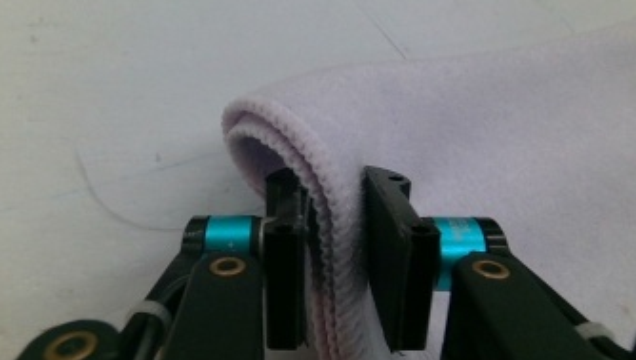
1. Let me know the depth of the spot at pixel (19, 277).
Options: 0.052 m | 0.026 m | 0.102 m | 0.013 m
0.102 m
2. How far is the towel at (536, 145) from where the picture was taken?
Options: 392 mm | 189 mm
189 mm
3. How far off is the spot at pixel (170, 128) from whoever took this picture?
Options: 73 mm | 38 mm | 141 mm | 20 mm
141 mm
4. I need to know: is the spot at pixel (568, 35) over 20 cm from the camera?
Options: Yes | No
Yes
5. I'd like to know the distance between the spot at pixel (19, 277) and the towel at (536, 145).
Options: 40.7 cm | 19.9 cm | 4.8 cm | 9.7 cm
19.9 cm
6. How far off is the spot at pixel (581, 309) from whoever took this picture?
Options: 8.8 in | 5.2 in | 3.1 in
5.2 in
